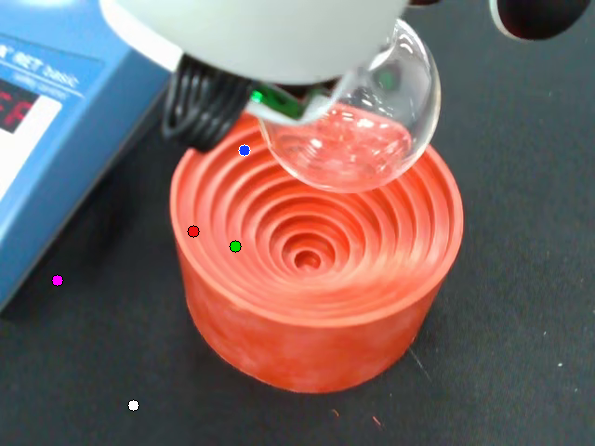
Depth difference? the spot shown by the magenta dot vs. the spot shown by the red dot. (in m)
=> 0.035 m.
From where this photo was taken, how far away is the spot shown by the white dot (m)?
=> 0.188 m.
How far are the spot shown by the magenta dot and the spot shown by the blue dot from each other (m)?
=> 0.086 m.
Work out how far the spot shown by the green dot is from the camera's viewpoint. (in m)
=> 0.188 m.
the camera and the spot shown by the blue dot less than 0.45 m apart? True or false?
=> True.
